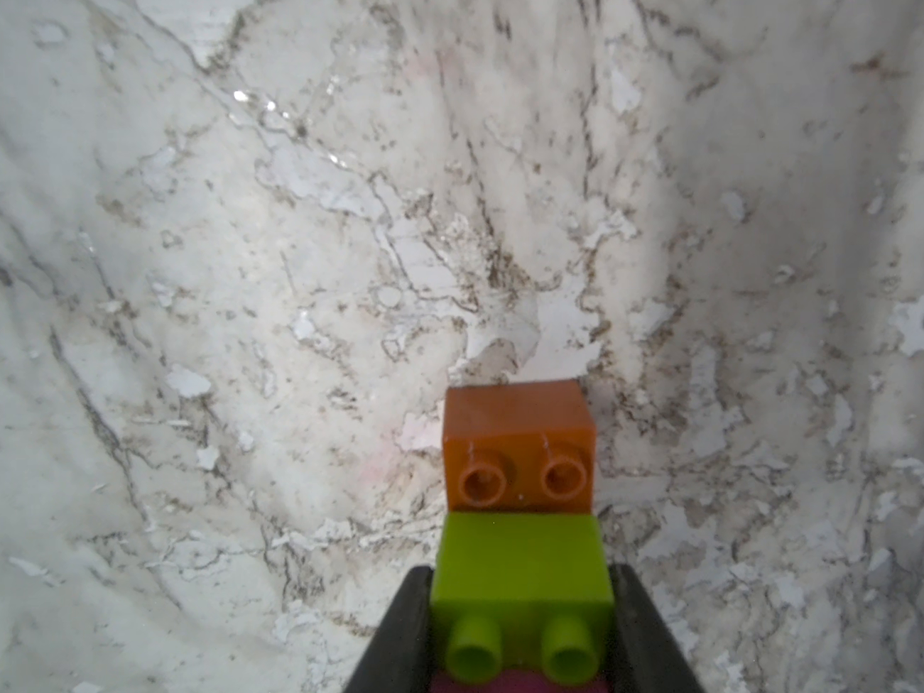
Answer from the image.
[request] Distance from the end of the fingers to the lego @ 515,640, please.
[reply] Approx. 1.4 cm.
